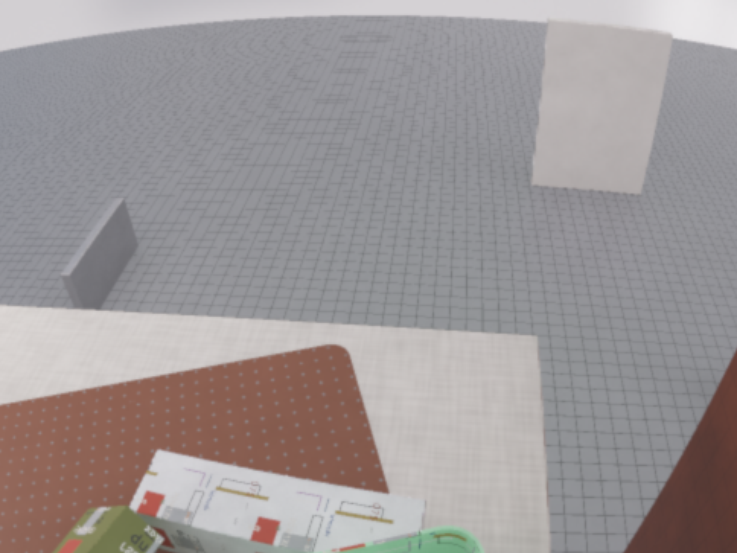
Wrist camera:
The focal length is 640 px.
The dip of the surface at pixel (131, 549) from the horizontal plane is 48°.
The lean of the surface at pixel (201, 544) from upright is 0°.
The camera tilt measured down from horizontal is 39°.
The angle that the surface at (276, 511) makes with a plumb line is 90°.
